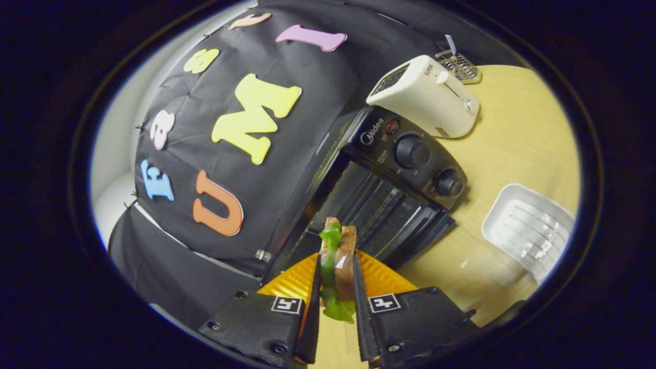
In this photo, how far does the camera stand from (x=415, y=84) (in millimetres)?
170

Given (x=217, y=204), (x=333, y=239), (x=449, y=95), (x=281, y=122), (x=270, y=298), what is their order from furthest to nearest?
1. (x=217, y=204)
2. (x=281, y=122)
3. (x=449, y=95)
4. (x=333, y=239)
5. (x=270, y=298)

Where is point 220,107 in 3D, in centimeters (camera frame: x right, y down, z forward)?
(-44.6, -37.7, 48.3)

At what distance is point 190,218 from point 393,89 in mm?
1024

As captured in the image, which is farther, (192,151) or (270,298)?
(192,151)

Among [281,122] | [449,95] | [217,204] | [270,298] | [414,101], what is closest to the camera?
[270,298]

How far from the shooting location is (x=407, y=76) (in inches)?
7.05

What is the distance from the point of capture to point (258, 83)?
458 mm

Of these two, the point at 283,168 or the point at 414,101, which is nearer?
the point at 414,101

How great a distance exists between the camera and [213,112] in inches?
19.18

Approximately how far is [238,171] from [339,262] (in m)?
0.599

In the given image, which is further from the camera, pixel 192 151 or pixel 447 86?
pixel 192 151

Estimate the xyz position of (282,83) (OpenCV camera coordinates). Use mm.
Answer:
(-172, -433, 464)

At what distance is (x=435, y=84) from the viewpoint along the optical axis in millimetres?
158

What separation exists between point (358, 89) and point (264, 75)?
1.196 ft

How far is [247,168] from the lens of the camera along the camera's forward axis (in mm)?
571

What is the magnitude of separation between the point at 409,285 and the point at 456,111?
0.286 metres

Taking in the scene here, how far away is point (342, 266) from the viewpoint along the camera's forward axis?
4.65 inches

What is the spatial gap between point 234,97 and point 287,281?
70.6 centimetres

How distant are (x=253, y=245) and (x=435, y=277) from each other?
743mm

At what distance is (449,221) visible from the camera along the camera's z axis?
7.25 inches

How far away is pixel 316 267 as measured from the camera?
4.46 inches

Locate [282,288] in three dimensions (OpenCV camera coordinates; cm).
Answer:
(-2.9, 7.0, 8.1)
